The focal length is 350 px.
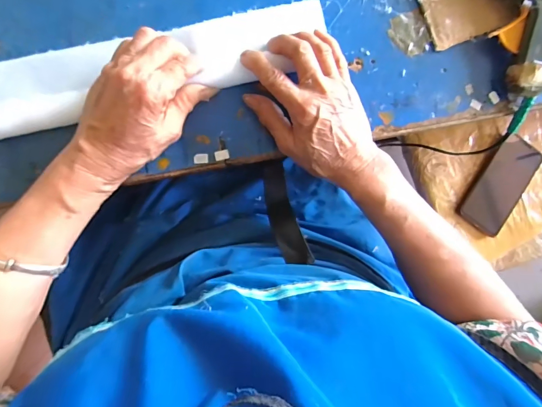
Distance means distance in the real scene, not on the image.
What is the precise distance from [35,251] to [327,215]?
0.264 metres

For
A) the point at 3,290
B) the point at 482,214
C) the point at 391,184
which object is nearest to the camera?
the point at 3,290

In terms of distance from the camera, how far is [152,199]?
0.401 meters

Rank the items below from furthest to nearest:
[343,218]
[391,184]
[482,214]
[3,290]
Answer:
1. [482,214]
2. [343,218]
3. [391,184]
4. [3,290]

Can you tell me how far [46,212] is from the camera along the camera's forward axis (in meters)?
0.257

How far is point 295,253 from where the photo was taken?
294 mm

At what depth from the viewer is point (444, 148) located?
0.552m

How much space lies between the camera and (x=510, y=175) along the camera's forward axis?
0.555 metres

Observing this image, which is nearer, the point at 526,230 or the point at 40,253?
the point at 40,253

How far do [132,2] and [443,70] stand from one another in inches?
11.78

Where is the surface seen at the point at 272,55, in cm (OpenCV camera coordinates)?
(0.2, -13.1, 29.5)

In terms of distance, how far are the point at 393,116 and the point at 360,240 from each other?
140mm

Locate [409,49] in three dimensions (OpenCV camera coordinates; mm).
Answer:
(136, -152, 320)

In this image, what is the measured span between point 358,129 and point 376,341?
0.177m

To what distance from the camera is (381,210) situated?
296 mm

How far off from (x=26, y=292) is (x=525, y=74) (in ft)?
1.499

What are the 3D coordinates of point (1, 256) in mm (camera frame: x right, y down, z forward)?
(-181, 34, 251)

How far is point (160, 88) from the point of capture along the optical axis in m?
0.250

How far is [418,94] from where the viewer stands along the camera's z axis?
1.070 ft

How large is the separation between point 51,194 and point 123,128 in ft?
0.226

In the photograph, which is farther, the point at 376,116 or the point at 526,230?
the point at 526,230

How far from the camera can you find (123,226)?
406 mm

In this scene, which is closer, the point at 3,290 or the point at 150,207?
the point at 3,290
